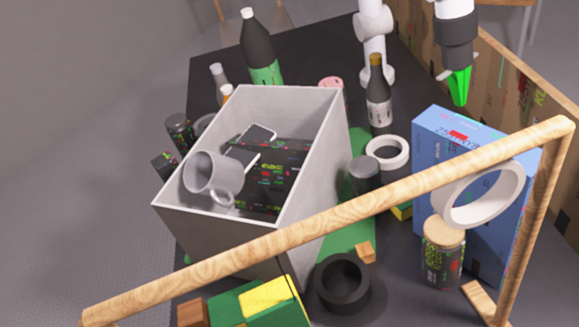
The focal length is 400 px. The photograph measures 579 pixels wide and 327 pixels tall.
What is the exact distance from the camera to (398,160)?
0.943 m

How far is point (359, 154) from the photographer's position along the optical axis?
101.9cm

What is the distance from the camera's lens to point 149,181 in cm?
232.2

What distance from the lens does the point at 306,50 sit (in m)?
1.469

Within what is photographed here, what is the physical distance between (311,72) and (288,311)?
3.433 feet

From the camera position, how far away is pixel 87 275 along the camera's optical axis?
6.311ft

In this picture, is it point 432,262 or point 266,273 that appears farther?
point 266,273

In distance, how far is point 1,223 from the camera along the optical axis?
7.692 feet

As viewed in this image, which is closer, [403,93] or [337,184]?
[337,184]

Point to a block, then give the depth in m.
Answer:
[365,252], 0.780 m

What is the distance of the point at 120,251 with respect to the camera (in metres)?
1.981

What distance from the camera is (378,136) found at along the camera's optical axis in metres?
1.041

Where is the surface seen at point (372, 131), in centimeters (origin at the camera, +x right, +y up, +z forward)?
(21.9, 8.4, 104.5)

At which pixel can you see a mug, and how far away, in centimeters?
[220, 180], 74.6 centimeters

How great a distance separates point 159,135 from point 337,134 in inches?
79.27

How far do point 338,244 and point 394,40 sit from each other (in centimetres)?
84.9

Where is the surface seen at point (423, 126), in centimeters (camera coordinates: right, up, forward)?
(20.6, 5.7, 60.9)

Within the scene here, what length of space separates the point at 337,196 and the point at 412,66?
1.892 feet

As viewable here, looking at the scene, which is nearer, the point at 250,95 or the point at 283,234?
the point at 283,234
